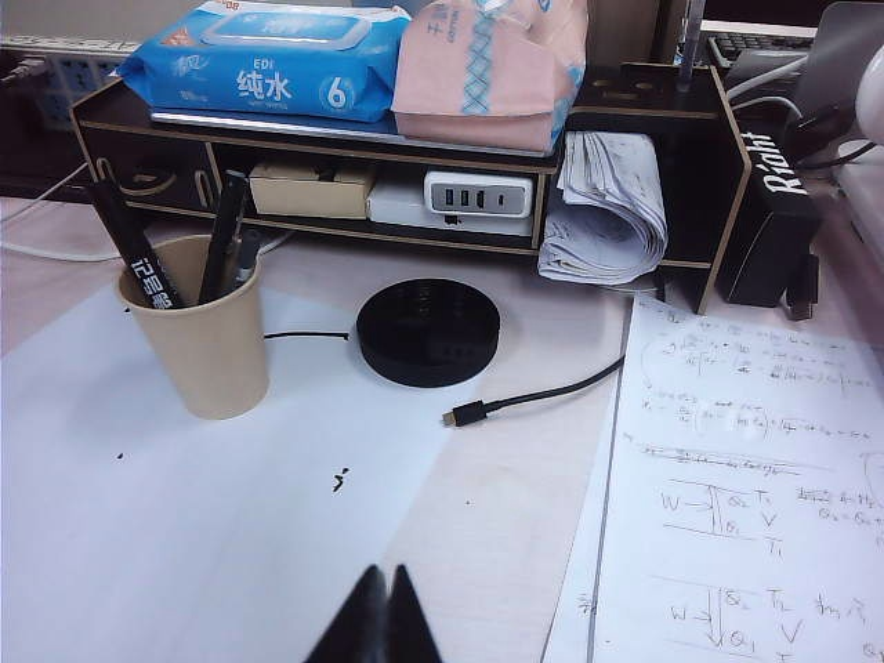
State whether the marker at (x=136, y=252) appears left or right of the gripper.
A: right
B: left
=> B
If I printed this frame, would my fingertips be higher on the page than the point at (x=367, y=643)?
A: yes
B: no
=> A
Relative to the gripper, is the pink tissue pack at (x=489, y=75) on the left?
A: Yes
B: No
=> B
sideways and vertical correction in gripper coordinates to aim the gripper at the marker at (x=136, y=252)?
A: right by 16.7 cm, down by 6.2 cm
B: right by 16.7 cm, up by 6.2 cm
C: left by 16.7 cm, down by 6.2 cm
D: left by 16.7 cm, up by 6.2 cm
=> C
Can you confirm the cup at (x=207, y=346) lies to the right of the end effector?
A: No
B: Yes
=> A
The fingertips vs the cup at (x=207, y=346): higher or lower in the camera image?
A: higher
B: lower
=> B
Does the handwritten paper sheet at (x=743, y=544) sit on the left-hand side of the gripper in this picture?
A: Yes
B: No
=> B
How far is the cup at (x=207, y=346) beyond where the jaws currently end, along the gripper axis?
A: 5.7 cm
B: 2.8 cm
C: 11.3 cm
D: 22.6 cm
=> D
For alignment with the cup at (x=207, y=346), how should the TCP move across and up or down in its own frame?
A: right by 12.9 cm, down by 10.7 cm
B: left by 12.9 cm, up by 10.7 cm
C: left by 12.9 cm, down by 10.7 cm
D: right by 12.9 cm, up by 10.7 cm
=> C
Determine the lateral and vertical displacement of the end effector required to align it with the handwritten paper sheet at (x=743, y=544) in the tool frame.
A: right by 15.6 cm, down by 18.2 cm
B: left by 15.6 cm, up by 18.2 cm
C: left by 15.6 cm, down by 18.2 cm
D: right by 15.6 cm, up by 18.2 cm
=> A
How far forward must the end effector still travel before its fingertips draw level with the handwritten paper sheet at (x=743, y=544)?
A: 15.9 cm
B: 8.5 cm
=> A
